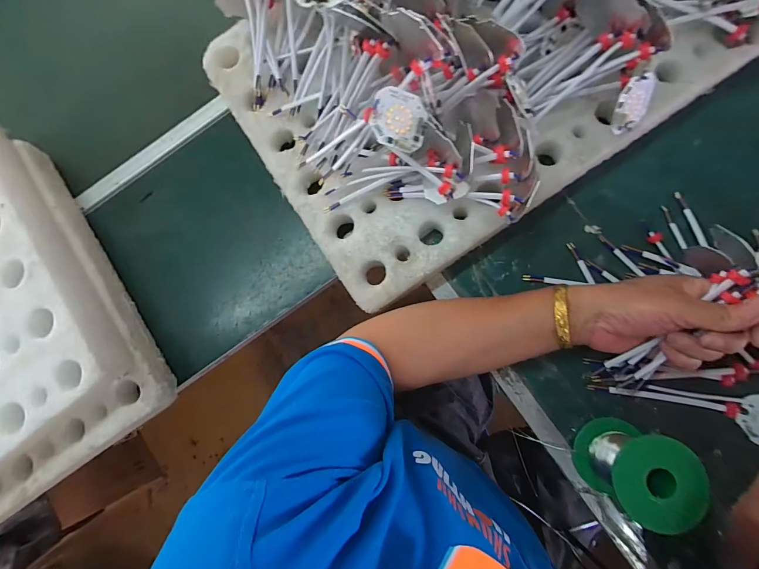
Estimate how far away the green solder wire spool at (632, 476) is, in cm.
30.5
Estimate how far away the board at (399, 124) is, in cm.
29.7
